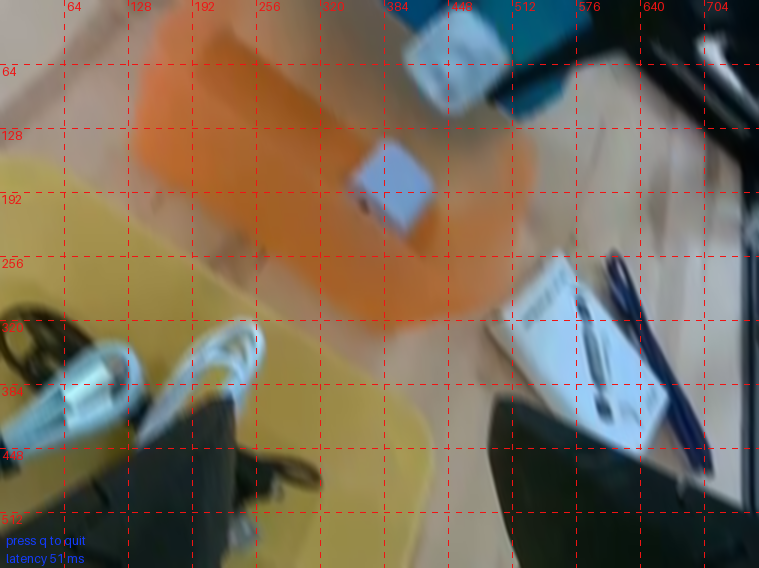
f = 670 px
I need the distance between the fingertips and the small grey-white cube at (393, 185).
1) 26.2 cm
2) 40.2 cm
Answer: 1
